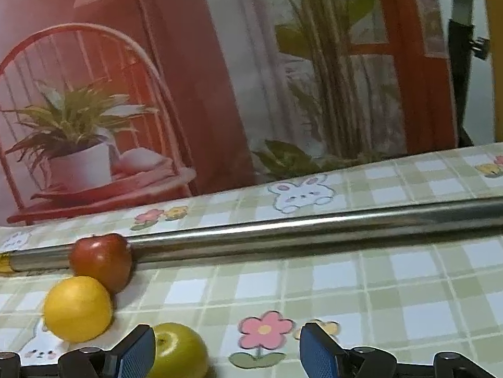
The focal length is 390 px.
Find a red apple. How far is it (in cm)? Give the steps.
Location: (102, 258)
Edge pixels: (74, 243), (131, 271)
Size in pixels = sqrt((131 - 74)^2 + (271 - 243)^2) = 64 px
Real size ≈ 6.1 cm
Depth = focal length * real size / size in pixels = 390 * 6.1 / 64 = 37.2 cm
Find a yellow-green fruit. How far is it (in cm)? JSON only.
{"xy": [180, 366], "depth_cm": 23.2}
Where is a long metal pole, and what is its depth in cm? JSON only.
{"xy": [377, 225], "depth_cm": 31.5}
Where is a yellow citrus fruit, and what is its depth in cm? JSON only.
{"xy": [78, 305], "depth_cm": 29.8}
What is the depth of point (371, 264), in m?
0.304
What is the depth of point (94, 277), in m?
0.342
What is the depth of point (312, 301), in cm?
29.1
